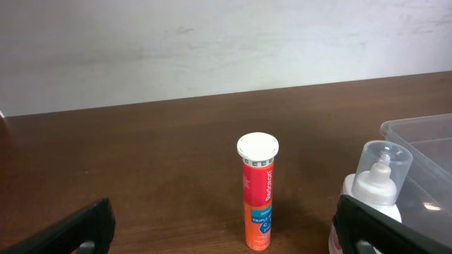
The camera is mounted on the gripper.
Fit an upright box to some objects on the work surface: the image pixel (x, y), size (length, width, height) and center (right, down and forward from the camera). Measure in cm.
1. red orange tablet tube: [258, 151], [3.1, 2.8, 13.9], [3.2, 7.4, 22.2] cm

